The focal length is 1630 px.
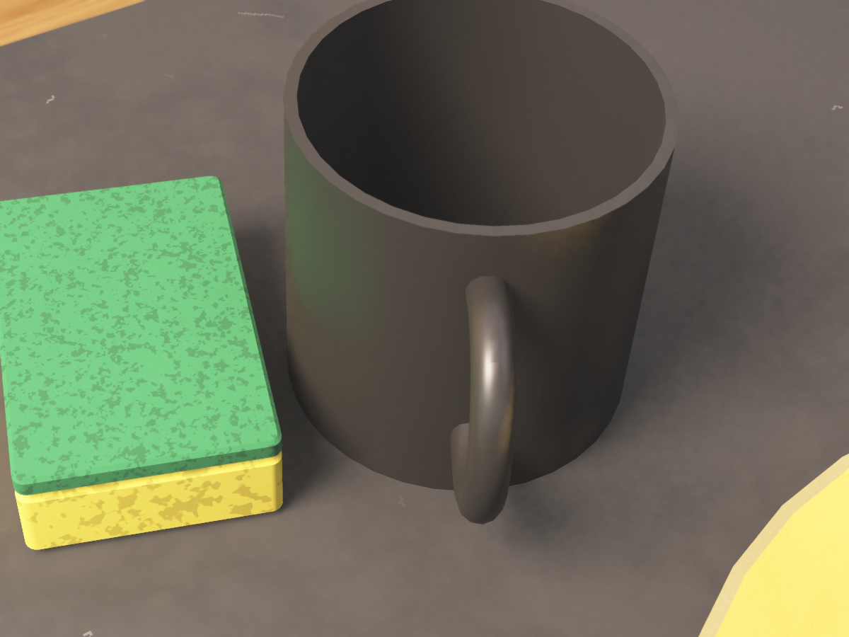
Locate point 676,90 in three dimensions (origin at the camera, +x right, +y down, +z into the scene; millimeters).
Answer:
(81, -73, 523)

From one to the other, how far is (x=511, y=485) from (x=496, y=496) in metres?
0.060

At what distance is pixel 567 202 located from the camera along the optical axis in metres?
0.440

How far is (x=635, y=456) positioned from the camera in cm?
41.8

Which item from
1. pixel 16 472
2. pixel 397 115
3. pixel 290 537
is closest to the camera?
pixel 16 472

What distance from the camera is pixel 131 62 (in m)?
0.518

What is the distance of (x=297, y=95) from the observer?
1.228 ft

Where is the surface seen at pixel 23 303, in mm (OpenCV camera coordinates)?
(-100, -4, 405)

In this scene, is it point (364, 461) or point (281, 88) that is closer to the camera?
point (364, 461)

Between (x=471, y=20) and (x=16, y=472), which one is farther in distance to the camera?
(x=471, y=20)

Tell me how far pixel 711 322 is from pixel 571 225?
0.387ft

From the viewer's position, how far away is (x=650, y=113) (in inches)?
15.34

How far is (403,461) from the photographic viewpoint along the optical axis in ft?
1.321

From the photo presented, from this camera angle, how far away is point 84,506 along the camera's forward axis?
1.244 feet

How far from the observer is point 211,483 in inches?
15.12

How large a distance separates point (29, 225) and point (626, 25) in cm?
22.1

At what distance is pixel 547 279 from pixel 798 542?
3.11 inches
